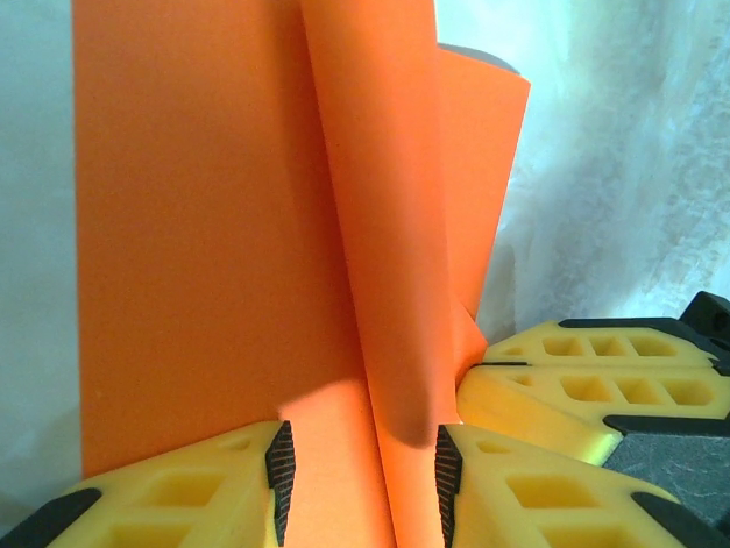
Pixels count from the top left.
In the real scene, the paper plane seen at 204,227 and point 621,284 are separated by 8.1 inches, point to point.
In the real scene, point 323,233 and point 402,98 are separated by 1.1 inches, point to point.
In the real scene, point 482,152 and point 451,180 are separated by 0.5 inches, point to point.
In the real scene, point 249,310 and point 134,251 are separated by 0.9 inches, point to point.
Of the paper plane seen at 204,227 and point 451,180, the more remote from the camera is point 451,180.
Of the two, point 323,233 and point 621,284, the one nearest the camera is point 323,233.
